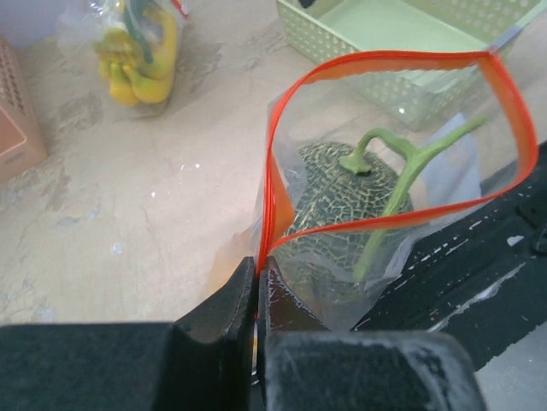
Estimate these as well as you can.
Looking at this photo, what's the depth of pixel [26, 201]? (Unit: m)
0.483 metres

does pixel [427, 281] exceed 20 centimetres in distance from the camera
yep

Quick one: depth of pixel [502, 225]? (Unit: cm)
36.5 centimetres

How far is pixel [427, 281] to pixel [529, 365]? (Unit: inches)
4.3 inches

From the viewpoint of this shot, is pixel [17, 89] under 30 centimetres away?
nope

